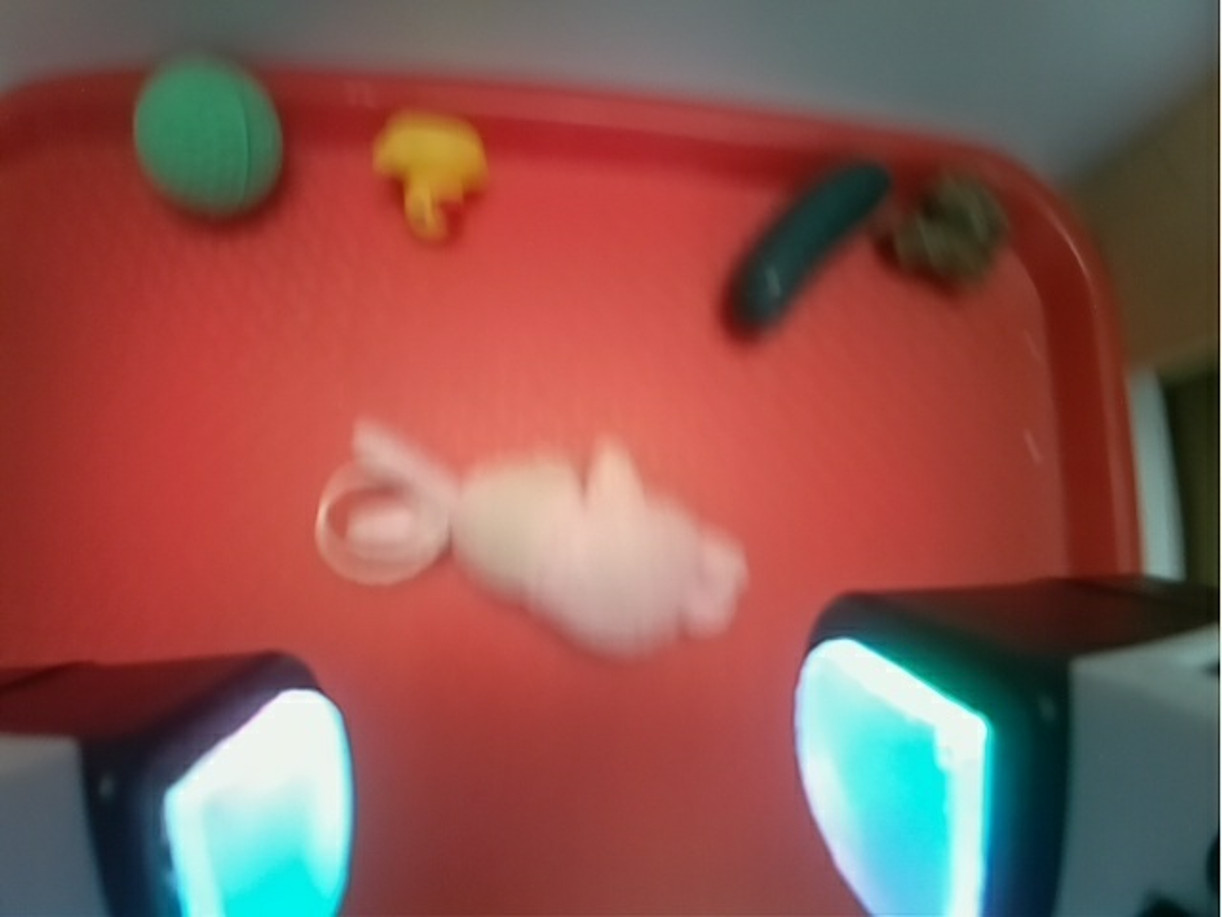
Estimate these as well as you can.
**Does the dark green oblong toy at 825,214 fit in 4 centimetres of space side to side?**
yes

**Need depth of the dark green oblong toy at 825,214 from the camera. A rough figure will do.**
Around 19 centimetres.

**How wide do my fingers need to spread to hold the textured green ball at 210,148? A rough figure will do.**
I'd put it at 4 centimetres.

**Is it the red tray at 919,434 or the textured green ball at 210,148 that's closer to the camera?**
The textured green ball is closest.

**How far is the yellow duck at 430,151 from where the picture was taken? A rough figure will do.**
That's 18 centimetres.

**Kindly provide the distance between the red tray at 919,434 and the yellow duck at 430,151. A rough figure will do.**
About 18 centimetres apart.

